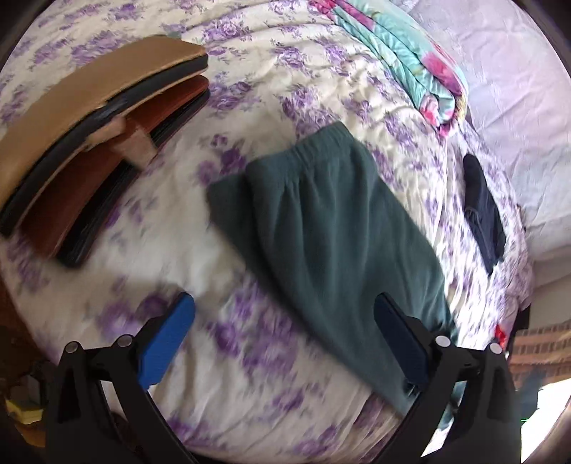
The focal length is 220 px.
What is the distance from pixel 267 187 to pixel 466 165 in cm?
61.3

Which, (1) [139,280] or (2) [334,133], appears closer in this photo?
(1) [139,280]

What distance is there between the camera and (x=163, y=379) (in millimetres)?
84

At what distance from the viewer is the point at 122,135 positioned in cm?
8.2

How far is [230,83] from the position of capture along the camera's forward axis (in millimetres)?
145

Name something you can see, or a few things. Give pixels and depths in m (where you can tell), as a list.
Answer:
- folded flowered quilt (402, 56)
- bed (292, 93): 0.165 m
- small dark garment (483, 210)
- teal pants (320, 228): 0.119 m

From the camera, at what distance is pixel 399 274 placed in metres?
0.166

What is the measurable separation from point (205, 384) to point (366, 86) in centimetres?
35.6

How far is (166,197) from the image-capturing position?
10.7 cm

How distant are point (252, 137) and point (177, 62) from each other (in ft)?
0.242

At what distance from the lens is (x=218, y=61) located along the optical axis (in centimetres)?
14.2

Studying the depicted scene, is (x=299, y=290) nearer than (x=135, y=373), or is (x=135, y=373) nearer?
(x=135, y=373)

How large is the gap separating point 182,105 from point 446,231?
36.8cm

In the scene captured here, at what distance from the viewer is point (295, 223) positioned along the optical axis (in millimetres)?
108

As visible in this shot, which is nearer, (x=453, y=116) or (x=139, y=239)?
(x=139, y=239)

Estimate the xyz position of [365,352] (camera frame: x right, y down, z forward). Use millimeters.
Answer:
(61, 89, 139)

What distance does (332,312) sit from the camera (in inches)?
5.15

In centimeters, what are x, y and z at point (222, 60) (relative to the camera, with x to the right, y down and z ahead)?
(-5.4, -15.4, 14.4)
